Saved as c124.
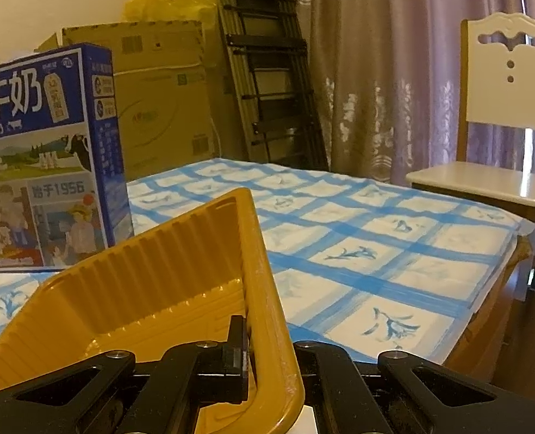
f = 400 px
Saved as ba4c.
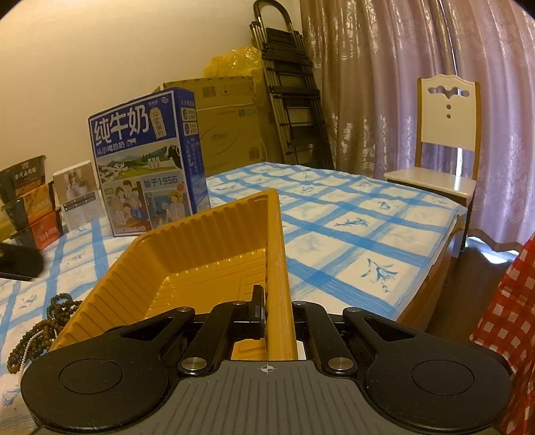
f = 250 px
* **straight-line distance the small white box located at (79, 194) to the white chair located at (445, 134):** 62.9 in
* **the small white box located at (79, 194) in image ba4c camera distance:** 23.0 in
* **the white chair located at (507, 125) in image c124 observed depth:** 46.7 in
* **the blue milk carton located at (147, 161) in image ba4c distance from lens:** 16.9 in
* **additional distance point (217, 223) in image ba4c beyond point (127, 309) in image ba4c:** 3.0 in
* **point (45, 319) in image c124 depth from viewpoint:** 10.7 in
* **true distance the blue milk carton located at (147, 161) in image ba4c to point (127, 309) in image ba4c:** 12.4 in
